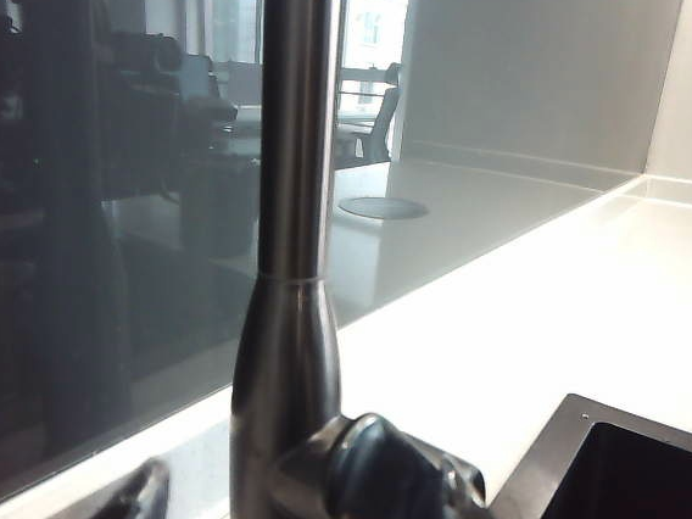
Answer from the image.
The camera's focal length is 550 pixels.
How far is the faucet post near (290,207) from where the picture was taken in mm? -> 173 mm
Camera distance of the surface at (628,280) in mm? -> 667 mm
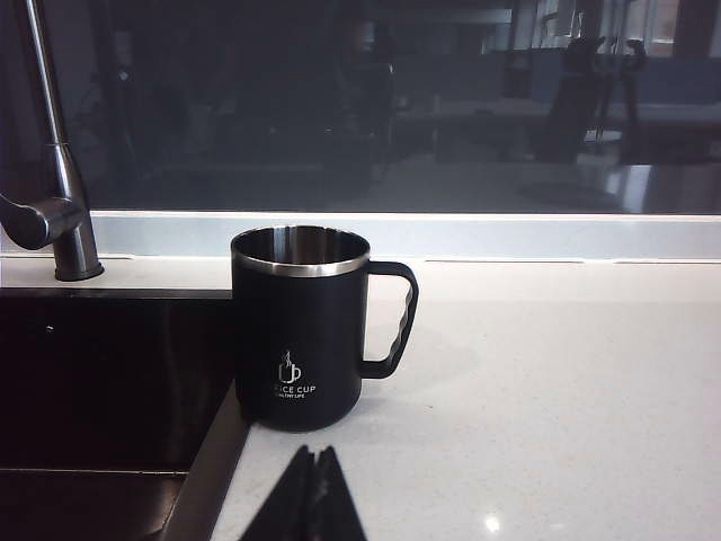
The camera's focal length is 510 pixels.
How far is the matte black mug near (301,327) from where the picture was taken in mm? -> 282 mm
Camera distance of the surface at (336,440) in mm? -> 307 mm
